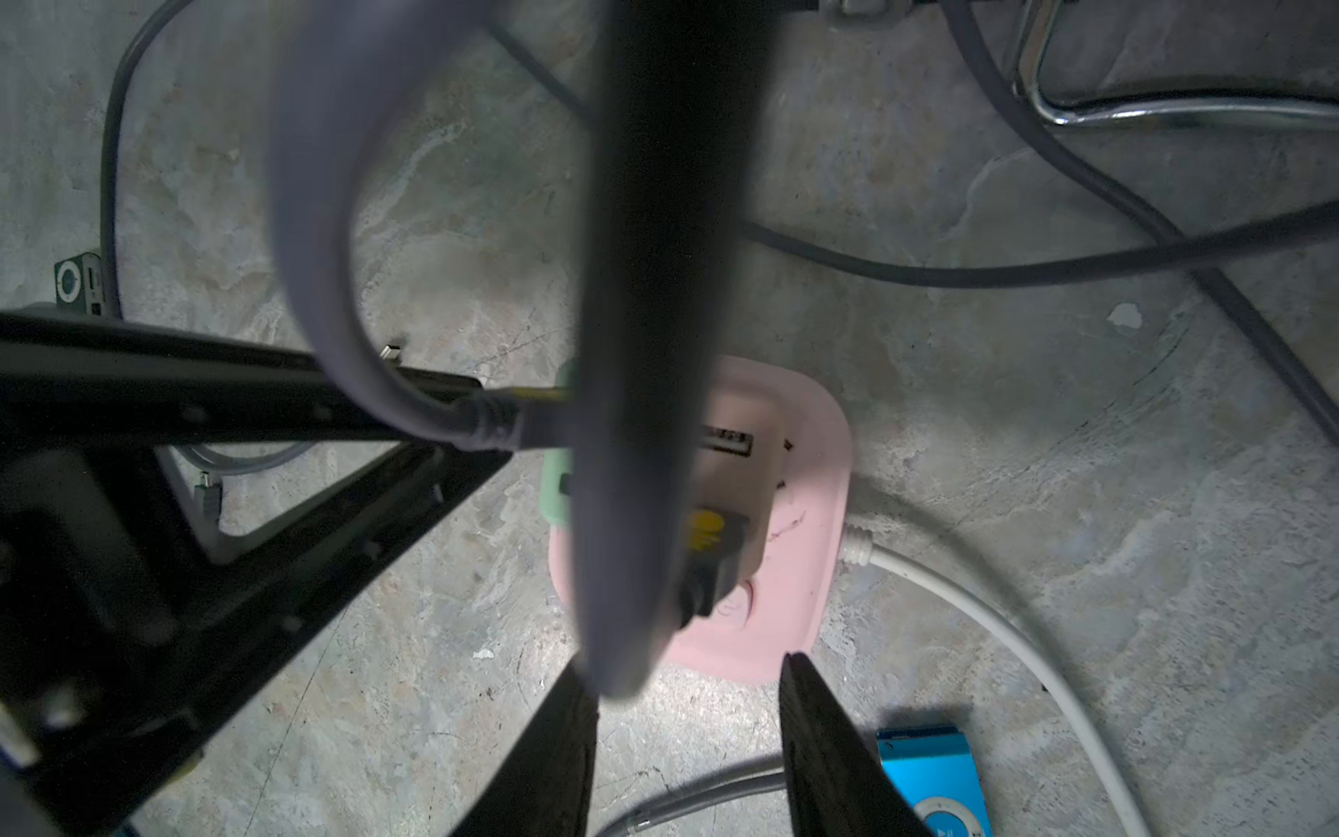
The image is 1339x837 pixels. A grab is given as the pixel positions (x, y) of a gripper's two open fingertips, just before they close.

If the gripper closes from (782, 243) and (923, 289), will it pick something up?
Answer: No

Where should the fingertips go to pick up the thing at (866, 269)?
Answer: [[804, 324], [864, 191]]

